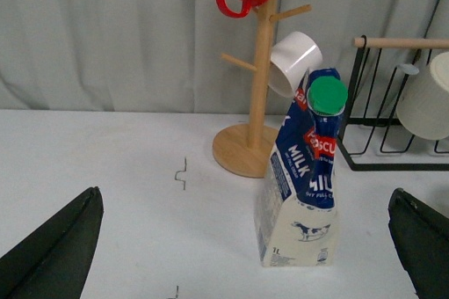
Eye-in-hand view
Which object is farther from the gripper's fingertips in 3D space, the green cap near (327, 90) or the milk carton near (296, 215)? The milk carton
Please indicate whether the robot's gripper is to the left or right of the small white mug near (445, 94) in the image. Left
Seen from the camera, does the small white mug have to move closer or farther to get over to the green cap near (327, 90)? Closer
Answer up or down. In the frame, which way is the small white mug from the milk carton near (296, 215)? Up
